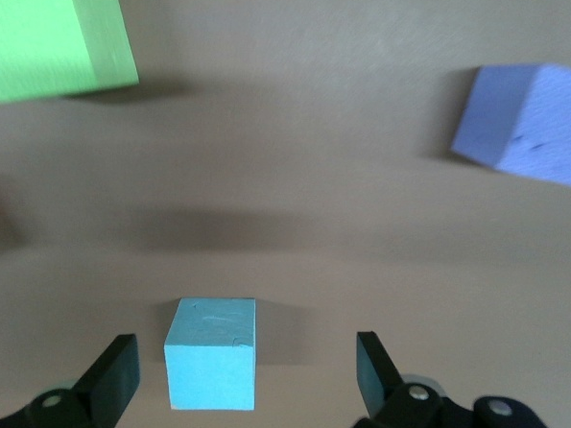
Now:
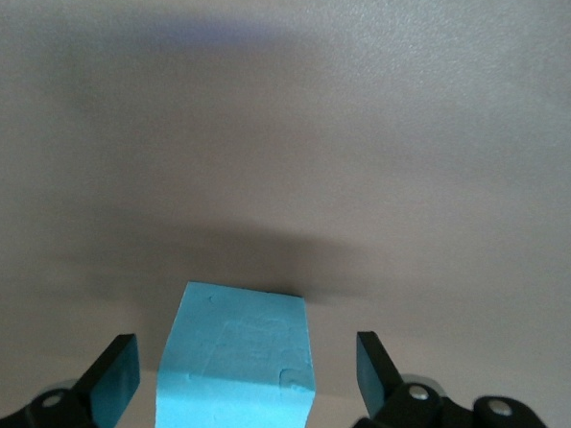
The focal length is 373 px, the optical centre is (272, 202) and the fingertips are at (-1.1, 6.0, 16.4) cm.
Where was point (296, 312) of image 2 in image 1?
[248, 307]
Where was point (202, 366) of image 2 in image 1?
[189, 341]
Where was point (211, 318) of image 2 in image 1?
[195, 316]
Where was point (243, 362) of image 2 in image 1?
[212, 337]
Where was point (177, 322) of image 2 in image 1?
[175, 320]
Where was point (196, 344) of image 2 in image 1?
[186, 331]
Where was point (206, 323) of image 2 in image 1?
[192, 320]
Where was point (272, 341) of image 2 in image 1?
[230, 324]
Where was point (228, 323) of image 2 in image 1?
[205, 318]
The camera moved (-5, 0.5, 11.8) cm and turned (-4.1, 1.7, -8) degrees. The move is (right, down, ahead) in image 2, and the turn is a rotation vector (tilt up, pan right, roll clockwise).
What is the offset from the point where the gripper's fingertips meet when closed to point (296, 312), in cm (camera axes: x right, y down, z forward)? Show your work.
In image 1: (248, 307)
Lens distortion: small
With the camera's turn undone = (248, 307) rotated by (4.1, -1.7, 8) degrees = (225, 274)
Disparity in x = 225 - 296 = -71 px
Pixels from centre = 225 - 272 = -47 px
Depth = (focal length × move right - pixels from centre × move ahead) / disparity = (373 × (-5) - (-47) × 11.8) / (-71) = (-1865 - (-554.6)) / (-71) = -1310.4 / (-71) = 18.5 cm
Right of the camera = (x - centre x) × depth / focal length = (296 - 272) × 18.5 / 373 = 1.2 cm
Down from the camera = (y - centre y) × depth / focal length = (312 - 202) × 18.5 / 373 = 5.5 cm
From the fingertips = (right, down, depth) - fingertips = (1.2, 5.5, 18.5) - (-1.1, 6.0, 16.4) = (2.3, -0.5, 2.1) cm
Between the fingers? no
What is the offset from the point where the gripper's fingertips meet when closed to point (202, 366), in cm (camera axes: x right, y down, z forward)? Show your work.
In image 1: (189, 341)
Lens distortion: small
With the camera's turn undone = (189, 341) rotated by (4.1, -1.7, 8) degrees = (163, 299)
Disparity in y = 299 - 366 = -67 px
Pixels from centre = 299 - 202 = 97 px
Depth = (focal length × move down - pixels from centre × move ahead) / disparity = (373 × 0.5 - 97 × 11.8) / (-67) = (186.5 - 1144.6) / (-67) = -958.1 / (-67) = 14.3 cm
Right of the camera = (x - centre x) × depth / focal length = (202 - 272) × 14.3 / 373 = -2.7 cm
Down from the camera = (y - centre y) × depth / focal length = (366 - 202) × 14.3 / 373 = 6.3 cm
From the fingertips = (right, down, depth) - fingertips = (-2.7, 6.3, 14.3) - (-1.1, 6.0, 16.4) = (-1.6, 0.3, -2.1) cm
Between the fingers? yes
